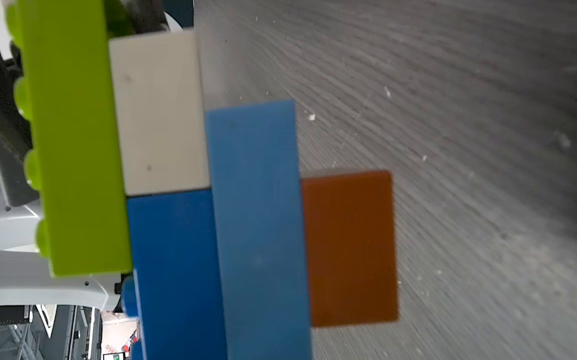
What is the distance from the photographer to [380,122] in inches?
6.07

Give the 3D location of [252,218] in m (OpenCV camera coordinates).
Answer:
(-0.008, 0.008, 0.071)

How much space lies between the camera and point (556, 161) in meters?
0.099

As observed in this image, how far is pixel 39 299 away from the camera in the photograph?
1.100ft

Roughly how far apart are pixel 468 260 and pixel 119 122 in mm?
112

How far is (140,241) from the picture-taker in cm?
6.8

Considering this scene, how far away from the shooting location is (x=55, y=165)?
63mm

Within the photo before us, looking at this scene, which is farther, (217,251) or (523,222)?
(523,222)

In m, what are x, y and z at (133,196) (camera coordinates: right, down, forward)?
(-0.034, 0.003, 0.068)

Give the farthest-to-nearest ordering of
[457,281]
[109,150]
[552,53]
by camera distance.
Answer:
[457,281]
[552,53]
[109,150]

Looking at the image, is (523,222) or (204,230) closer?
(204,230)

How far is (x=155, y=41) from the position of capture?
2.64 inches

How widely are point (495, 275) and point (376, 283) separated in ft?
0.176

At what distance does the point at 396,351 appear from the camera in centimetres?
15.6

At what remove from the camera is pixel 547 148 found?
101mm

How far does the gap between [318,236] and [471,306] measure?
7.3 cm

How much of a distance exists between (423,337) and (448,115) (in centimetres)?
7.7

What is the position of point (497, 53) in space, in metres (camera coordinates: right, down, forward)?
(0.054, -0.032, 0.110)

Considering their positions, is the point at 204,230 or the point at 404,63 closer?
the point at 204,230

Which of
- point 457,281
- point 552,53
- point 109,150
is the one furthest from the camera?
point 457,281

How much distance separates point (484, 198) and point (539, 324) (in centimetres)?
3.3

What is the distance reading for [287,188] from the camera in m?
0.072
